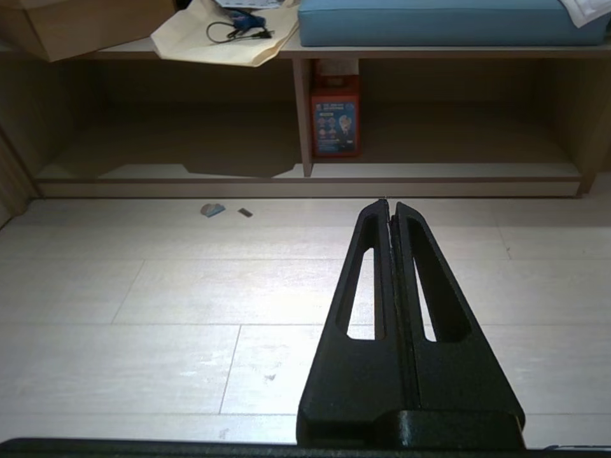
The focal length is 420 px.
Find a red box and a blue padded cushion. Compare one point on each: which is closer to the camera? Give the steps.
Red box: pixel (334, 100), depth ≈ 114.2 cm
Blue padded cushion: pixel (340, 23), depth ≈ 93.0 cm
Compare the depths: 93.0 < 114.2
Answer: blue padded cushion
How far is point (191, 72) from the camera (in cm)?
145.8
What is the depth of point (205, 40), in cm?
97.0
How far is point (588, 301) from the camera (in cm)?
93.9
